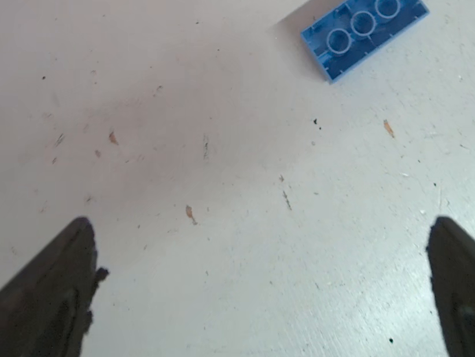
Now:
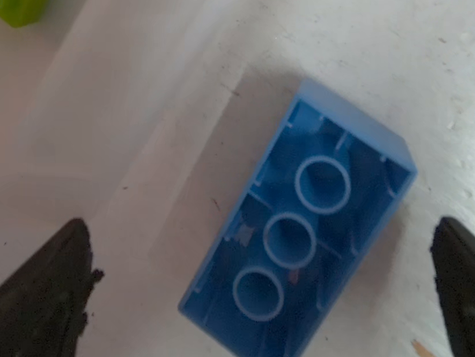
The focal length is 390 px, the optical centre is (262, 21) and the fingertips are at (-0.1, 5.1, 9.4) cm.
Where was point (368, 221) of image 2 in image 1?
[401, 24]
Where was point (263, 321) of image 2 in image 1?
[336, 53]
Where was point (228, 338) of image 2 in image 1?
[318, 51]
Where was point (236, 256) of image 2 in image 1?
[335, 22]
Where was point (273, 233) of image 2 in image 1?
[356, 17]
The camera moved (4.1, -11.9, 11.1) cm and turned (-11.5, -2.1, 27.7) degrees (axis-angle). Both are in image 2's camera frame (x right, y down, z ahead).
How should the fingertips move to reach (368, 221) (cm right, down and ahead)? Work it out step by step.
Same point in image 1: (401, 24)
Lens distortion: small
With the camera's turn undone = (401, 24) rotated by (11.5, 2.1, -27.7) degrees = (388, -125)
Parallax in y = -125 − 221 = -346 px
Pixels from centre = -125 − 21 = -146 px
Depth = (focal length × move down − pixels from centre × move ahead) / parallax = (390 × (-11.9) − (-146) × 11.1) / (-346) = (-4641 − (-1620.6)) / (-346) = -3020.4 / (-346) = 8.7 cm
Right of the camera ≈ 2.4 cm
Down from the camera ≈ 4.2 cm
Offset = (right, down, depth) − fingertips = (2.4, 4.2, 8.7) − (-0.1, 5.1, 9.4) = (2.5, -0.9, -0.7) cm
Is that point where the fingertips would close? maybe
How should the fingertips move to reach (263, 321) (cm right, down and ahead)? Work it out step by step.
Same point in image 1: (336, 53)
Lens distortion: small
With the camera's turn undone = (336, 53) rotated by (11.5, 2.1, -27.7) degrees = (339, -65)
Parallax in y = -65 − 321 = -386 px
Pixels from centre = -65 − 21 = -86 px
Depth = (focal length × move down − pixels from centre × move ahead) / parallax = (390 × (-11.9) − (-86) × 11.1) / (-386) = (-4641 − (-954.6)) / (-386) = -3686.4 / (-386) = 9.6 cm
Right of the camera ≈ 0.0 cm
Down from the camera ≈ 7.0 cm
Offset = (right, down, depth) − fingertips = (0.0, 7.0, 9.6) − (-0.1, 5.1, 9.4) = (0.1, 1.9, 0.2) cm
Is that point where the fingertips would close? maybe
